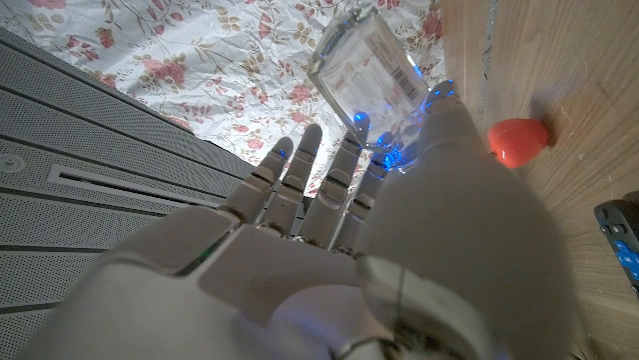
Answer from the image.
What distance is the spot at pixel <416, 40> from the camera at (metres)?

0.618 metres

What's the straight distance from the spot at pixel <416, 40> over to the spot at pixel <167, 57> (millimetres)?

673 millimetres

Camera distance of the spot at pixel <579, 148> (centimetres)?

22.7 centimetres

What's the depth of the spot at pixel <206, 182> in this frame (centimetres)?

163.3 centimetres

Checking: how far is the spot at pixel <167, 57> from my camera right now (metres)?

0.580 metres

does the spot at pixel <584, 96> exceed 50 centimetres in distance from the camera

nope

